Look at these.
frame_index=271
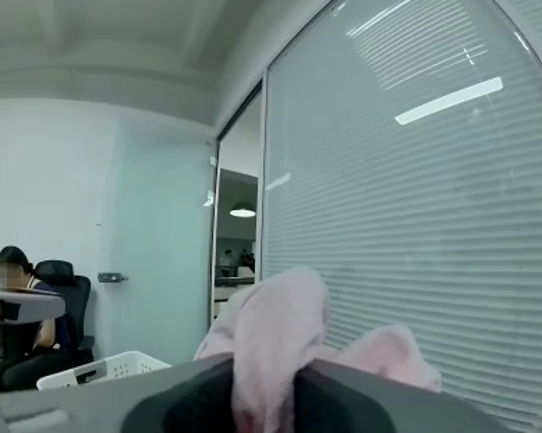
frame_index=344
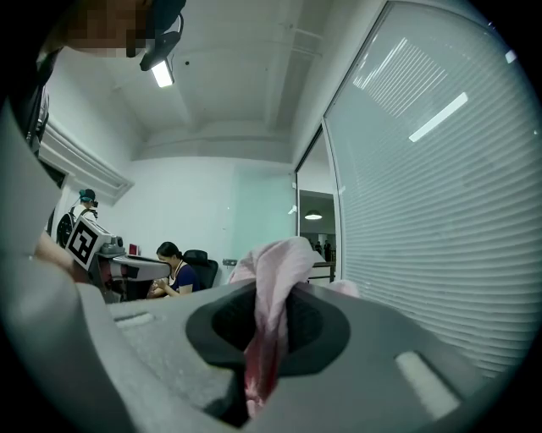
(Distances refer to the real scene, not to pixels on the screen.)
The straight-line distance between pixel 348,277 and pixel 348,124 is 96 centimeters.
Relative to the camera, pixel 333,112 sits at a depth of 82 centimeters.
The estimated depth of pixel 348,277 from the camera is 62 centimeters.
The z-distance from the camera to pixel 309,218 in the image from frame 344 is 358 centimeters.
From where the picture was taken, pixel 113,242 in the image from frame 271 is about 143 centimeters away.
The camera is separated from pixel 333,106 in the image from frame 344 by 81 centimeters.
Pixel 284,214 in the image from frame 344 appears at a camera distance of 174 centimeters.
